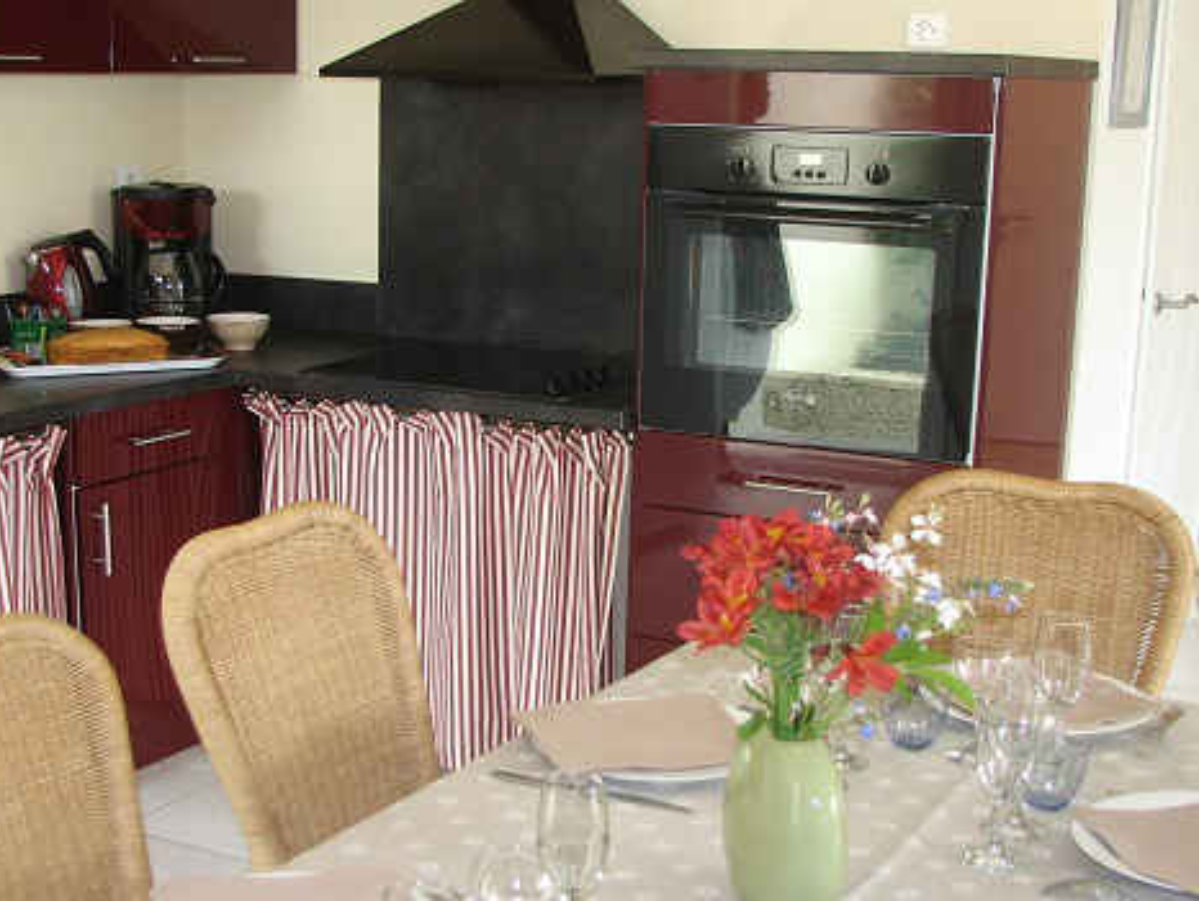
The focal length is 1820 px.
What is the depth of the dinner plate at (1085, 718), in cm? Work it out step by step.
Edges: (947, 723), (1158, 697)
Physical span ~ 24.7 cm
Span in pixels = sqrt((1158 - 947)**2 + (723 - 697)**2) = 213 px
Distance = focal length * physical span / span in pixels = 1820 * 24.7 / 213 = 211.1 cm
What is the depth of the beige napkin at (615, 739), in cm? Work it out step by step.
Edges: (527, 739), (736, 726)
Physical span ~ 23.6 cm
Span in pixels = sqrt((736 - 527)**2 + (739 - 726)**2) = 209 px
Distance = focal length * physical span / span in pixels = 1820 * 23.6 / 209 = 205.5 cm
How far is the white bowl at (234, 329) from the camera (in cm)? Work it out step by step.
Edges: (206, 322), (270, 322)
Physical span ~ 14.2 cm
Span in pixels = 270 - 206 = 64 px
Distance = focal length * physical span / span in pixels = 1820 * 14.2 / 64 = 403.8 cm
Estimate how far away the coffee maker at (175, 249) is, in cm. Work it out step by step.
Edges: (167, 181), (167, 315)
Physical span ~ 30.6 cm
Span in pixels = 315 - 181 = 134 px
Distance = focal length * physical span / span in pixels = 1820 * 30.6 / 134 = 415.6 cm
